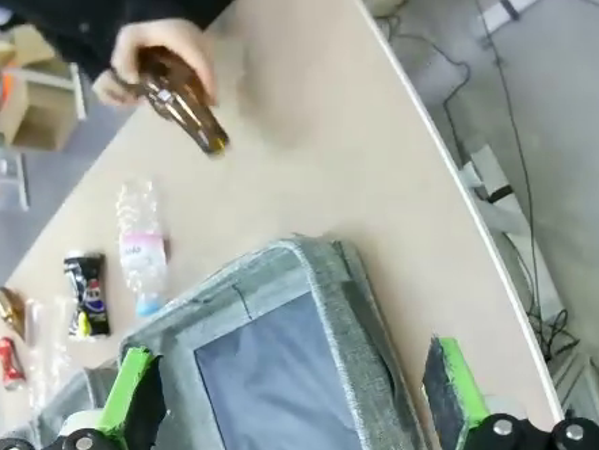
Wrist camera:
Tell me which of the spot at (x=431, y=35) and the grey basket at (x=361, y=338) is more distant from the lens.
the spot at (x=431, y=35)
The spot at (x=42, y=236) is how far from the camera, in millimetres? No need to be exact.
858 mm
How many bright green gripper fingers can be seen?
There are two green gripper fingers.
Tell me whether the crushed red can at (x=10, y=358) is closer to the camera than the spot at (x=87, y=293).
no
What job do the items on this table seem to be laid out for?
It looks like empty drink containers and other recyclables are being sorted or collected.
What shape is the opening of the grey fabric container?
Rectangular with rounded corners
